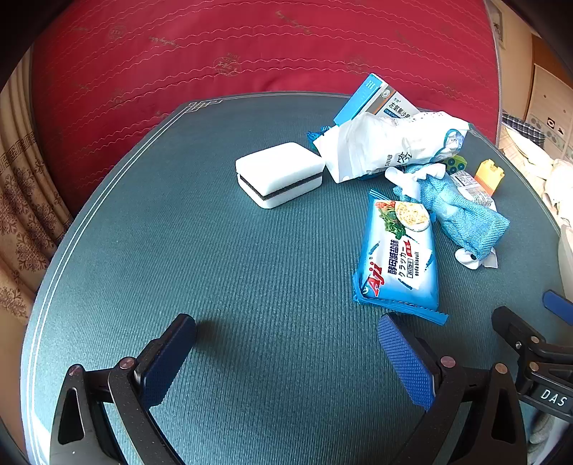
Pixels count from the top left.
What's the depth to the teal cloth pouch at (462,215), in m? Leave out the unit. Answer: 0.127
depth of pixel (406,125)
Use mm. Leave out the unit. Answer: 139
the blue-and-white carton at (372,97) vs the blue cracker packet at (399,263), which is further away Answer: blue-and-white carton
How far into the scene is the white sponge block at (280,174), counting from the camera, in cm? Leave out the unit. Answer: 15.7
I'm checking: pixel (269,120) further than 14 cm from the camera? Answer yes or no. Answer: yes
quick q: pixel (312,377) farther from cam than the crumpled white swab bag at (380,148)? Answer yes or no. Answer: no
